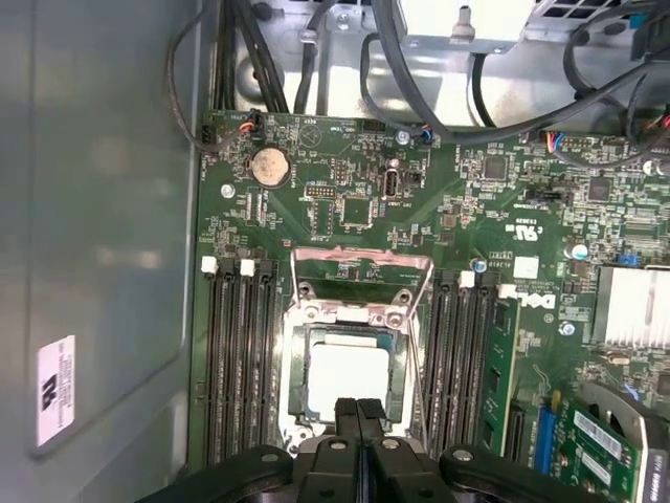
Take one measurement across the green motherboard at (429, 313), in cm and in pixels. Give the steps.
True span ≈ 17.5 cm
Edges: (429, 134), (429, 447)
Span in the image = 447 - 134 = 313 px
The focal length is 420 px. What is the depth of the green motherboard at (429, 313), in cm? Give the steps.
Distance from the camera = focal length · true span / span in the image = 420 · 17.5 / 313 = 23.5 cm
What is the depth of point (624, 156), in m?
0.226
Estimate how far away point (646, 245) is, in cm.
22.8
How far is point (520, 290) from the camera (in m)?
0.233
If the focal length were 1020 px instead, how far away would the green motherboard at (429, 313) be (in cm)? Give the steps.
Distance from the camera = focal length · true span / span in the image = 1020 · 17.5 / 313 = 57.0 cm
